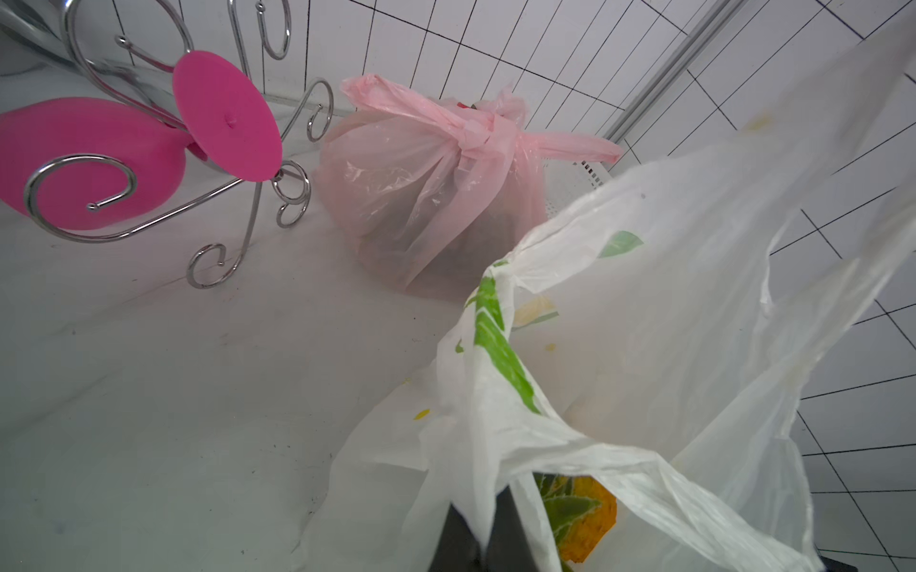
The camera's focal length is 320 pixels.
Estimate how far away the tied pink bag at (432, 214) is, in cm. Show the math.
True span ≈ 21.9 cm
Opposite edges: (395, 288), (490, 101)
Span in the image = √((490 − 395)² + (288 − 101)²) = 210 px
Depth = focal length × true span / span in the image = 320 × 21.9 / 210 = 33.4 cm
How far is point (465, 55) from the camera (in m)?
0.525
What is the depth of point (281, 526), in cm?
25.4
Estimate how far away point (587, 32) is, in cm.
54.8
